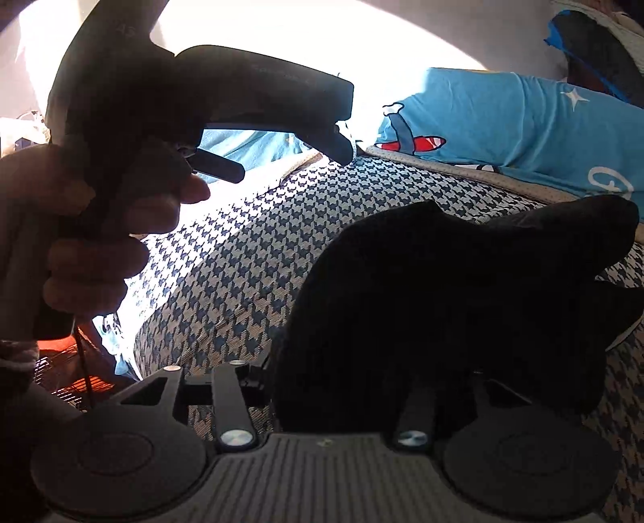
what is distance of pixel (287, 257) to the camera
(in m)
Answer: Around 0.328 metres.
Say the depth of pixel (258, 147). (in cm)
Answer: I'd estimate 51.9 centimetres.
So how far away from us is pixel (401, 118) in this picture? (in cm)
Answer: Its depth is about 48.6 centimetres.
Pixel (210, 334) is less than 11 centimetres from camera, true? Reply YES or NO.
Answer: NO.
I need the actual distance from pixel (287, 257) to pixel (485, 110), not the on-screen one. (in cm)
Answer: Close to 38.2 centimetres.
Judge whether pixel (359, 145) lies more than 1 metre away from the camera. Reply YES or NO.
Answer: NO.
